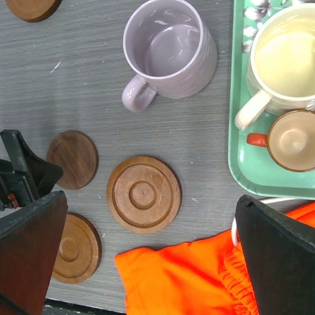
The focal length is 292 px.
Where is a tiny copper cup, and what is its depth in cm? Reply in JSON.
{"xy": [298, 140], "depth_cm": 34.1}
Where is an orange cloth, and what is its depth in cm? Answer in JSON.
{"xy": [190, 283], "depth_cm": 38.2}
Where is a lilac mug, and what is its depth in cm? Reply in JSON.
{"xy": [169, 47], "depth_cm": 39.3}
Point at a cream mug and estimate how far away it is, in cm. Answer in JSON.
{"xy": [301, 50], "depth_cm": 34.1}
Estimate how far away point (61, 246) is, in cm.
45.6
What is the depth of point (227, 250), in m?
0.373
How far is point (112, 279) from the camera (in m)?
0.436
